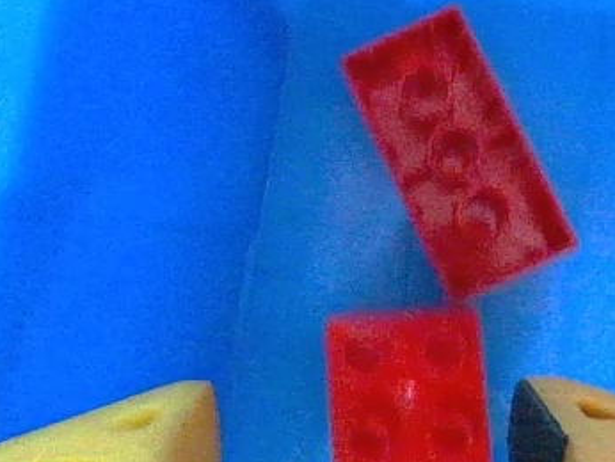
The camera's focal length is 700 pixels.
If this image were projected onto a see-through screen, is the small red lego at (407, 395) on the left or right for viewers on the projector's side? right
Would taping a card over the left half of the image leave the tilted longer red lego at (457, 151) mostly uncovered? yes
